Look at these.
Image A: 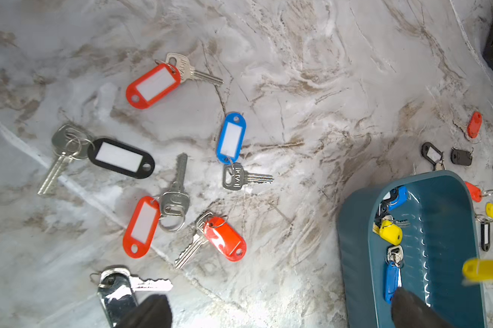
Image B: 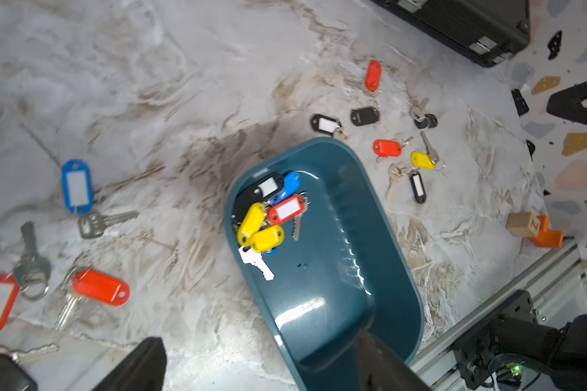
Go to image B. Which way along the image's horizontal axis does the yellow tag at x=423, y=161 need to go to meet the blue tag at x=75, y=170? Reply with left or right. left
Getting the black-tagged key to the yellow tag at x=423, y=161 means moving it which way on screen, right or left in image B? right
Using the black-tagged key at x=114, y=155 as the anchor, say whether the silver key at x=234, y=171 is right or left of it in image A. right
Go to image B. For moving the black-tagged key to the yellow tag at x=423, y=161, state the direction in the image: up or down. up
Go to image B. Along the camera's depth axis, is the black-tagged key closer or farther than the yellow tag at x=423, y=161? closer
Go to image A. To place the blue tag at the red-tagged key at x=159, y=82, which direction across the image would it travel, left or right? left
